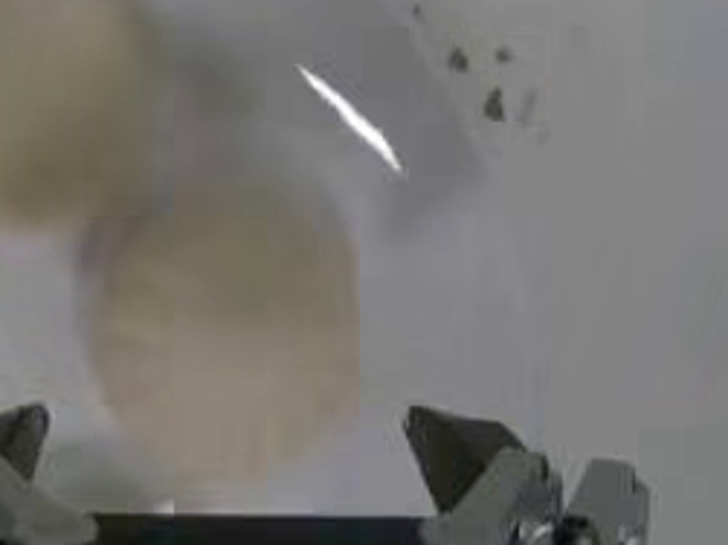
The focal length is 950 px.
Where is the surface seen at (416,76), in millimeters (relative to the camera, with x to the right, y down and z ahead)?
(15, -62, 304)

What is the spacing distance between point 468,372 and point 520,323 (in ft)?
0.077

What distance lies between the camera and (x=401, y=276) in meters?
0.312

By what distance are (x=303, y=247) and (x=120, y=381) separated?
2.77 inches

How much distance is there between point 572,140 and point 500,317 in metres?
0.071

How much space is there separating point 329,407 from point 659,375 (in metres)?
0.124

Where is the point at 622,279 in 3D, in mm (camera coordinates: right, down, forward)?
(87, 2, 353)

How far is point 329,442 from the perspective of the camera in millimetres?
306

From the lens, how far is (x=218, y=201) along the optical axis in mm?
291

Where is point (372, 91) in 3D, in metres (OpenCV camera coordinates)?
(0.002, -0.057, 0.302)

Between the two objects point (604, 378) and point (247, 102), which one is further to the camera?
point (604, 378)

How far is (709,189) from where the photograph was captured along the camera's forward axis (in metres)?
0.368

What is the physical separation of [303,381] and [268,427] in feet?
0.059

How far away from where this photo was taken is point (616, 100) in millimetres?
354

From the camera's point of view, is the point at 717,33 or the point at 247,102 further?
the point at 717,33

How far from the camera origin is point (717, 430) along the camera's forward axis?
1.204 feet

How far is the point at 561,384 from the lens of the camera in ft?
1.125

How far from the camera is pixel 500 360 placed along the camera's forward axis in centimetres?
32.4

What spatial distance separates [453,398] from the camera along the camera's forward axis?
1.050 ft

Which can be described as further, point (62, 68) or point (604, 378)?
point (604, 378)

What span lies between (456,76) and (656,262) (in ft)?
0.322
